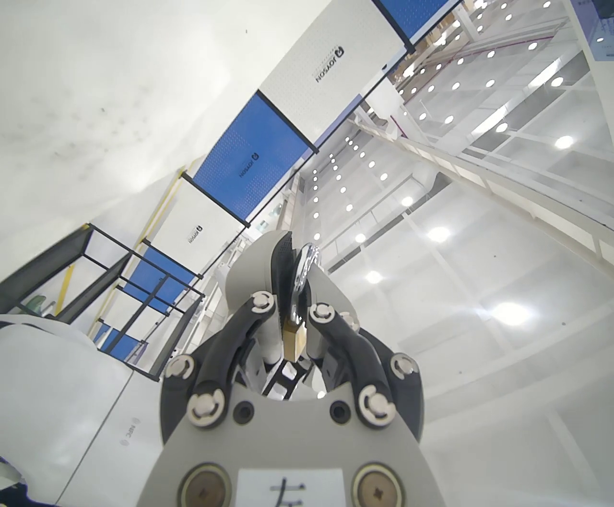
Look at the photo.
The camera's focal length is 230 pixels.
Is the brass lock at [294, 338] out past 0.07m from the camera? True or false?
True
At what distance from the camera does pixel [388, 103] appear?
About 5.28m
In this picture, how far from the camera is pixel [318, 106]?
About 2.61m
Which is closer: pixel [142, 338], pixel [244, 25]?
Pixel [244, 25]
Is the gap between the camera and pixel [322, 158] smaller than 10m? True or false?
True
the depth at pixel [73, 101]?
About 0.12m
